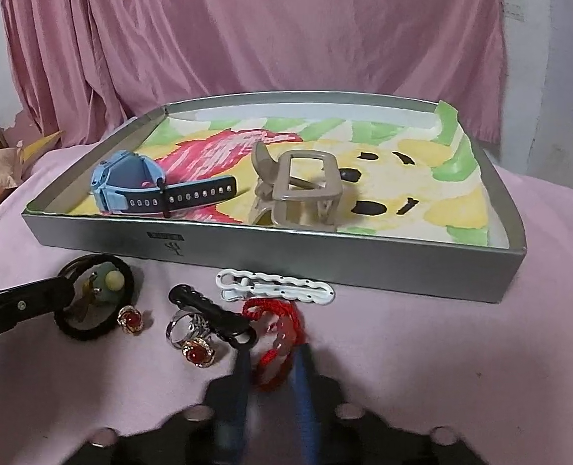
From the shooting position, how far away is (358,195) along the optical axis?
0.208 meters

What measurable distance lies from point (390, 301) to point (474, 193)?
0.115 meters

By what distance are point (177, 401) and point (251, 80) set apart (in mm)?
1228

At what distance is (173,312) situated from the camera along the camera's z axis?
0.485ft

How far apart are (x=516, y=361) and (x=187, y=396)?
6.01 inches

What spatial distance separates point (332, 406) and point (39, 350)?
0.168 metres

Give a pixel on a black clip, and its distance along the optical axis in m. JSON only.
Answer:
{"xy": [209, 310], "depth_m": 0.141}

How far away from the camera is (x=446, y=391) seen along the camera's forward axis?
10.4 cm

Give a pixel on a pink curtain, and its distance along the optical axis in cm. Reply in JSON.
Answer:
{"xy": [252, 26], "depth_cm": 97.4}

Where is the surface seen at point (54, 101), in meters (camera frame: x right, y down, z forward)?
(-1.286, -0.808, 1.279)

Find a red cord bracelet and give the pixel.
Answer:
(281,340)

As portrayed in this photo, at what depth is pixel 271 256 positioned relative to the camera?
14.7cm

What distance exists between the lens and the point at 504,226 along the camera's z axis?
145mm

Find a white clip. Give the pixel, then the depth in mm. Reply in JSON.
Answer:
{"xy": [277, 288], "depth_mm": 148}

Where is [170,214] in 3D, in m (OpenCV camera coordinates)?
(-0.080, -0.014, 0.204)

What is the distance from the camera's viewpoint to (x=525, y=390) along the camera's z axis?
0.310 feet

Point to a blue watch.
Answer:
(136,187)

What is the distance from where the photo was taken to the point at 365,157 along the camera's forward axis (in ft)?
0.833

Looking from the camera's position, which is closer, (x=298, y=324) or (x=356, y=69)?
(x=298, y=324)

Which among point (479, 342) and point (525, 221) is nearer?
point (479, 342)

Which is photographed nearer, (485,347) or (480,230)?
(485,347)

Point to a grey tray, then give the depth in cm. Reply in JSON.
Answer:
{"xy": [327, 263], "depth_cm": 14.2}

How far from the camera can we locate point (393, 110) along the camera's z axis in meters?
0.312
